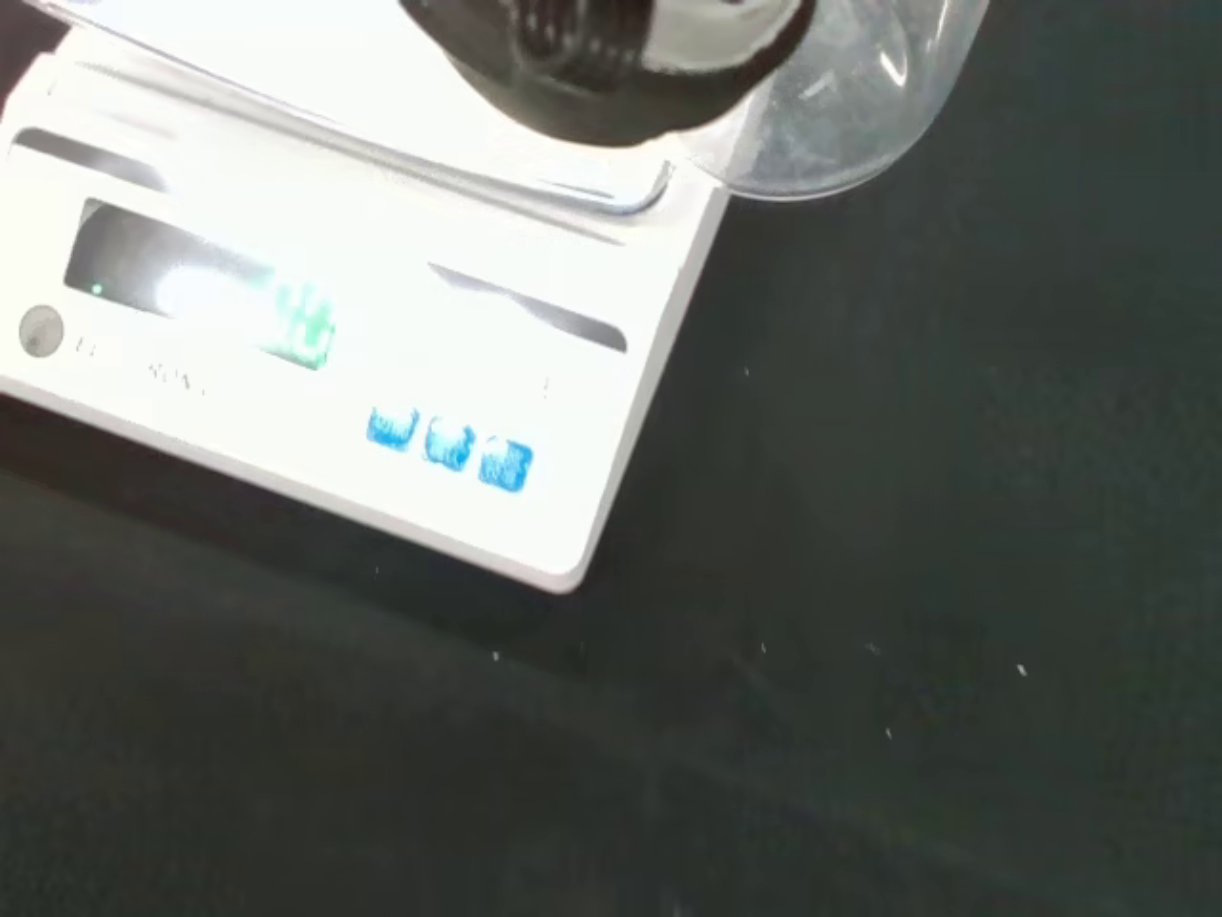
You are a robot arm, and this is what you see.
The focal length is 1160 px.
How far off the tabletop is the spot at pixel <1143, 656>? 0 millimeters
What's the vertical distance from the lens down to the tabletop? 318 millimeters
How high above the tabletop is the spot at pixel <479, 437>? 34 millimeters
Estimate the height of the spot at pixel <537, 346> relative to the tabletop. 47 millimeters
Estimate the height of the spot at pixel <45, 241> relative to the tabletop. 37 millimeters
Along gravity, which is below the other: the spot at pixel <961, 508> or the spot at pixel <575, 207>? the spot at pixel <961, 508>
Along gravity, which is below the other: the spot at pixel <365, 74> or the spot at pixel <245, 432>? the spot at pixel <245, 432>
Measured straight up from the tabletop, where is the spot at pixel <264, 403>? 28 millimeters
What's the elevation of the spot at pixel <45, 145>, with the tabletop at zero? 49 millimeters
